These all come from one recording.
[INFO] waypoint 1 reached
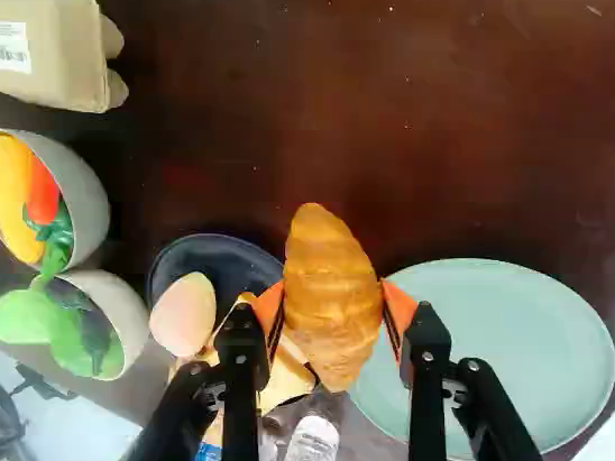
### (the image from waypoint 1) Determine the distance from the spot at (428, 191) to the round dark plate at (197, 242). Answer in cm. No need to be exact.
around 25 cm

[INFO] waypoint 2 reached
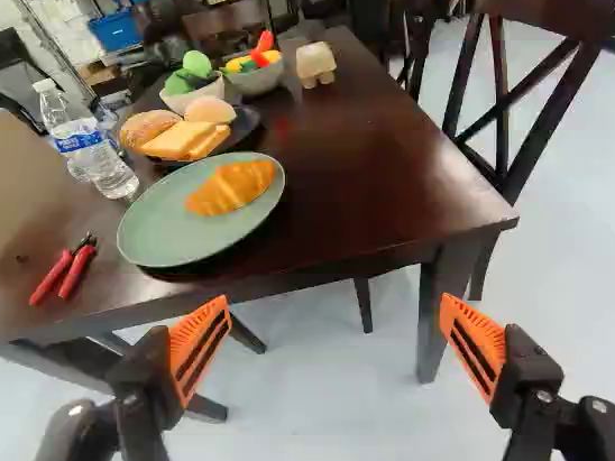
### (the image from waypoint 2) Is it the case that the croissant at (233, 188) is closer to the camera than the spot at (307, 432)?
yes

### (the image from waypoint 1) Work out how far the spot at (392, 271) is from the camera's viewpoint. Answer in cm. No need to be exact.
around 26 cm

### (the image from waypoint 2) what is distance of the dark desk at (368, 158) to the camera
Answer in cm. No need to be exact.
around 42 cm

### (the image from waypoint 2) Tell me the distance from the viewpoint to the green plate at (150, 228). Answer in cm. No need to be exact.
around 41 cm

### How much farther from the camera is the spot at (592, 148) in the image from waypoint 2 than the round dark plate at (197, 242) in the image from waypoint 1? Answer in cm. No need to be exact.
91 cm

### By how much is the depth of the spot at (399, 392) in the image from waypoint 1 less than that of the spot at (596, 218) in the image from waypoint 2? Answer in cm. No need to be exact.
66 cm

